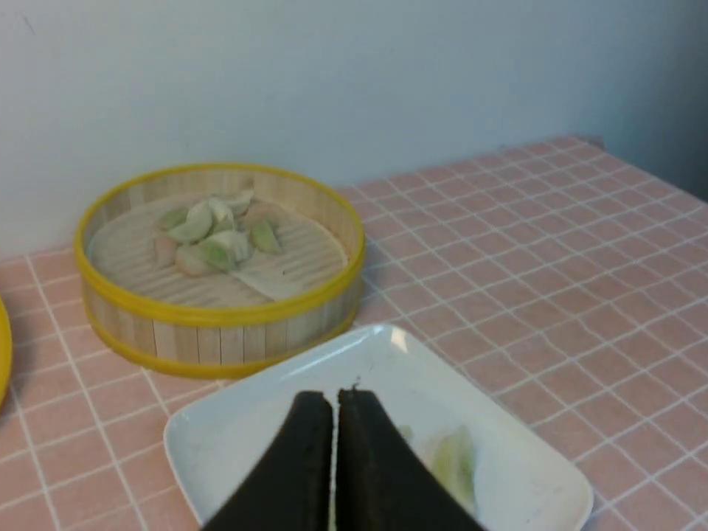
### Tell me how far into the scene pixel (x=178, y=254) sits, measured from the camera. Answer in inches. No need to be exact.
Close to 24 inches.

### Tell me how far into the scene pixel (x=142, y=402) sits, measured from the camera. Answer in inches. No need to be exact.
Close to 20 inches.

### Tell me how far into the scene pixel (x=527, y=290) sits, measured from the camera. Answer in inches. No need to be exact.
Close to 27 inches.

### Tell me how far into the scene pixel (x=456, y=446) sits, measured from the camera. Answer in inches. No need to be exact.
Close to 19 inches.

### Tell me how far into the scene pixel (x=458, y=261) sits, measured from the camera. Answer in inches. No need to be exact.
Close to 28 inches.

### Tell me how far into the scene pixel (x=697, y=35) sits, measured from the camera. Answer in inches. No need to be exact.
Close to 42 inches.

